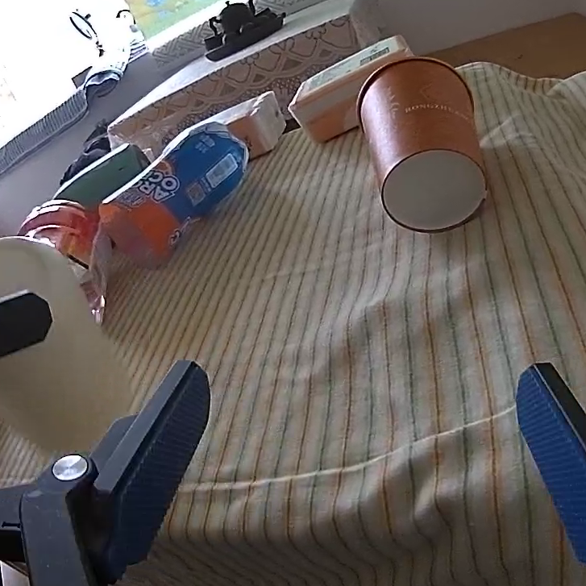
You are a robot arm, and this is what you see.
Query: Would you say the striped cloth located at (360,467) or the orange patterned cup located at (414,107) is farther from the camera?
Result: the orange patterned cup
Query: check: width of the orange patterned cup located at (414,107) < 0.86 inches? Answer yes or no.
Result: no
